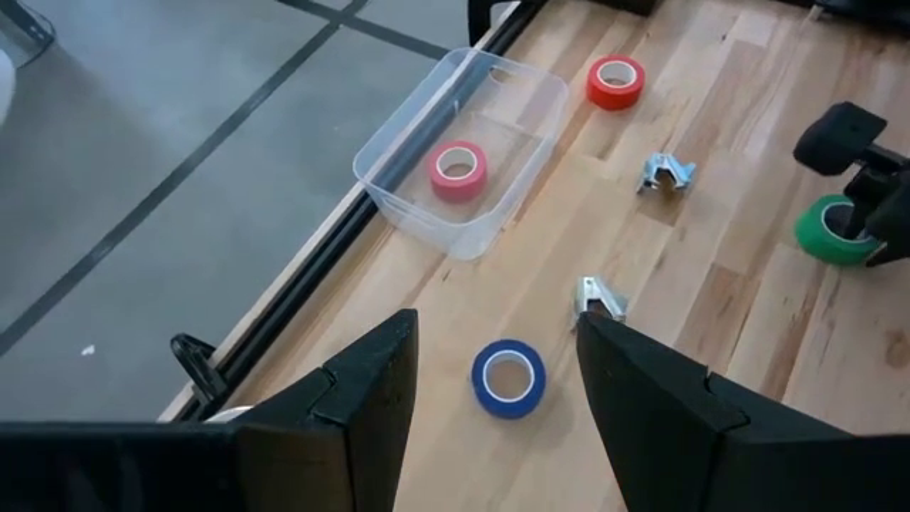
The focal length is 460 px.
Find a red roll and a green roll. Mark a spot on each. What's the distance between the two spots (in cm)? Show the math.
Red roll: at (614, 87), depth: about 51.3 cm
Green roll: at (839, 251), depth: about 40.3 cm
Difference across the image: about 24.6 cm
Depth difference = 51.3 - 40.3 = 11.0 cm
Total distance = sqrt(difference across the image^2 + depth difference^2) = sqrt(24.6^2 + 11.0^2) = 26.9 cm
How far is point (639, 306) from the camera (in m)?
0.42
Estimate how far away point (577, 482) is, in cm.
35.8
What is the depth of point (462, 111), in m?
0.55
